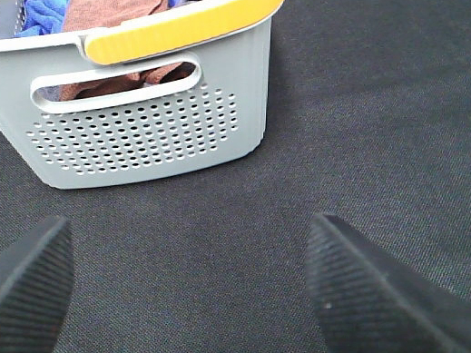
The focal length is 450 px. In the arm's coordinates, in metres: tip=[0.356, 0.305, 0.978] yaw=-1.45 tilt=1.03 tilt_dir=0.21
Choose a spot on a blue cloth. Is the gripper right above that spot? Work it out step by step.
Blue cloth: pixel (44, 11)
Where the gripper would land: below the picture
Gap right in the picture ≈ -0.178 m
Gap up in the picture ≈ 0.353 m
Picture right, in the arm's axes = (cos(yaw), sin(yaw)) = (cos(-1.45), sin(-1.45)) = (0.121, -0.993)
Picture up, in the arm's axes = (-sin(yaw), cos(yaw)) = (0.993, 0.121)
Move = gap right × picture right + gap up × picture up = -0.178 × (0.121, -0.993) + 0.353 × (0.993, 0.121) = (0.329, 0.219) m
Target = tip + move = (0.356, 0.305) + (0.329, 0.219) = (0.685, 0.524) m
Distance to move = √(0.329² + 0.219²) = 0.395 m
Lined up (within 0.02 m)? 0.395 ≥ 0.02, so no
